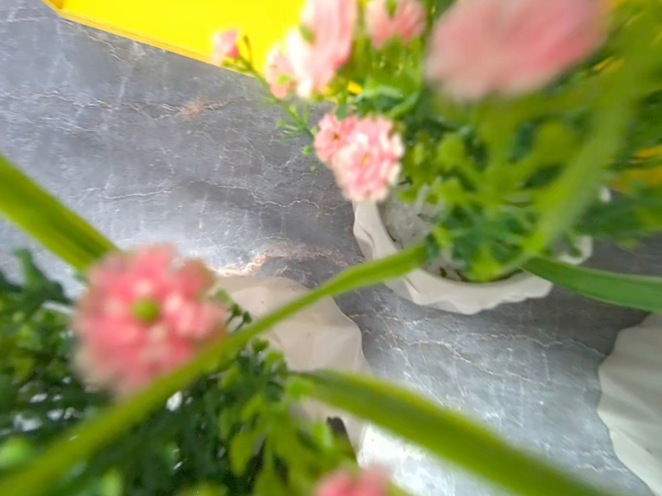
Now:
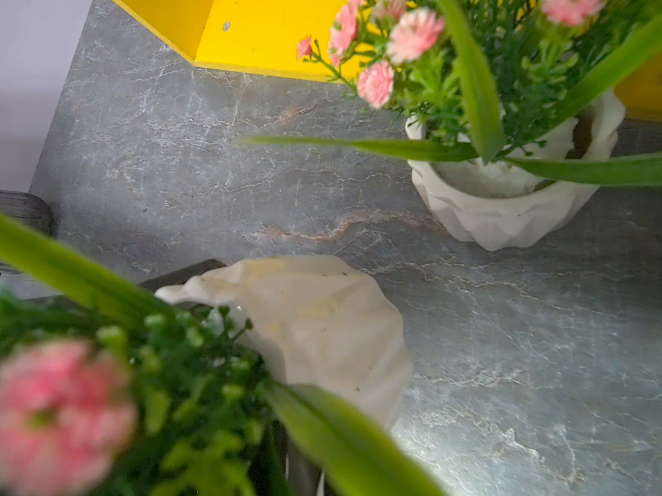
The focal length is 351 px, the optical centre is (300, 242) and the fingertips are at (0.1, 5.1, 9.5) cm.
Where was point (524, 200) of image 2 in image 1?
[490, 292]
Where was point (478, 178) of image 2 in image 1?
[440, 261]
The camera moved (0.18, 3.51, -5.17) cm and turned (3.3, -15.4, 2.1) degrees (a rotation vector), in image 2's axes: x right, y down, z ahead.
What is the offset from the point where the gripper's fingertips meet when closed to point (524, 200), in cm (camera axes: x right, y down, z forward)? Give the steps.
In image 1: (490, 292)
Lens distortion: small
Corrected for the turn = (490, 292) rotated by (-3.3, 15.4, -2.1) degrees = (643, 316)
Shift in x = 643 − 524 = 119 px
Pixels from centre = 643 − 300 = 343 px
Depth = (focal length × move right − pixels from centre × move ahead) / shift = (351 × 0.18 − 343 × (-5.17)) / 119 = (63.18 − (-1773.31)) / 119 = 1836.49 / 119 = 15.4 cm
Right of the camera = (x − centre x) × depth / focal length = (524 − 300) × 15.4 / 351 = 9.8 cm
Down from the camera = (y − centre y) × depth / focal length = (200 − 242) × 15.4 / 351 = -1.8 cm
From the fingertips = (right, down, depth) − fingertips = (9.8, -1.8, 15.4) − (0.1, 5.1, 9.5) = (9.7, -6.9, 5.9) cm
Between the fingers? no
